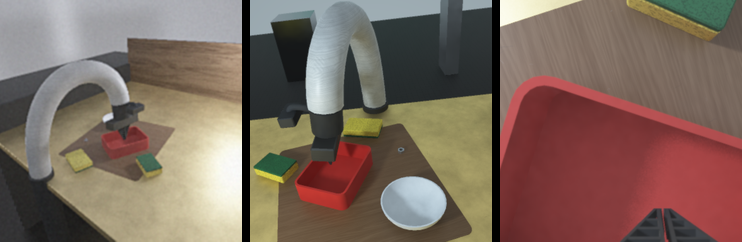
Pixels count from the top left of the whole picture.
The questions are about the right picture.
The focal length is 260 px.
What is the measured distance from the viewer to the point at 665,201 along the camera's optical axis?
0.597 ft

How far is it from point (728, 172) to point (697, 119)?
4.3 cm

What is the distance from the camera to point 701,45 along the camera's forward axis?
178 millimetres

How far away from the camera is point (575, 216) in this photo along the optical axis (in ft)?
0.611

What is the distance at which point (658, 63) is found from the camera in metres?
0.181

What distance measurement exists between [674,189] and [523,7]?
0.164 m

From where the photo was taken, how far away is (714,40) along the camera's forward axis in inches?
6.98

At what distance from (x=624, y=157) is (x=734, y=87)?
9.1cm

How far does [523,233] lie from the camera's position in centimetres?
18.9

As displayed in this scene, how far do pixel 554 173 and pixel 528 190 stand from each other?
0.021m

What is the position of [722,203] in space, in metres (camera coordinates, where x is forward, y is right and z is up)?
(0.180, 0.072, -0.058)

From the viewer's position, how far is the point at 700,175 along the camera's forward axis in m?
0.180

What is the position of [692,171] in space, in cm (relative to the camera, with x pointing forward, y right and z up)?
(18.0, 5.0, -3.5)

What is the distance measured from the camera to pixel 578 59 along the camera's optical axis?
7.23 inches
